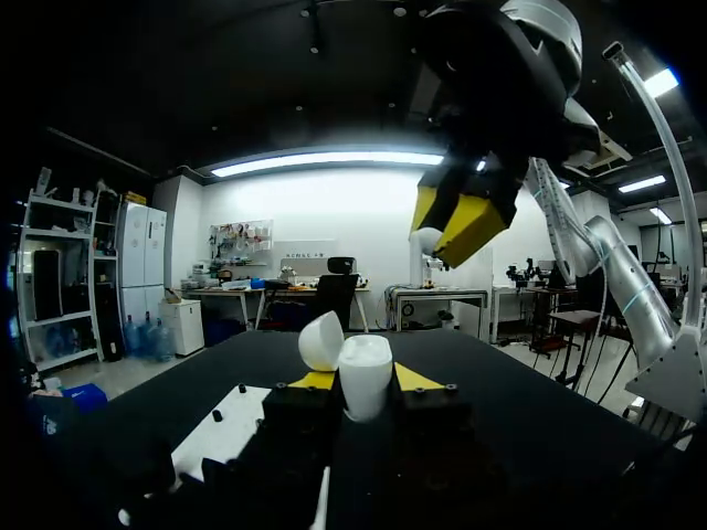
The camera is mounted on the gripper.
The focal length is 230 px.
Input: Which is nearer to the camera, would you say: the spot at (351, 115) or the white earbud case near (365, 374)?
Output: The white earbud case near (365, 374), it seems.
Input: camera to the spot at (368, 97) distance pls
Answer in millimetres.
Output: Close to 2402 mm.
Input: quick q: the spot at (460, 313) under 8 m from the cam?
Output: yep
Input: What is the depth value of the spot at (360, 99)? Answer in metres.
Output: Around 2.442 m.
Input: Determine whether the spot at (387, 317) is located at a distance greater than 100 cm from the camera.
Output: yep
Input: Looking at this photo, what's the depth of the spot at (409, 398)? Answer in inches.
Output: Around 2.8 in.
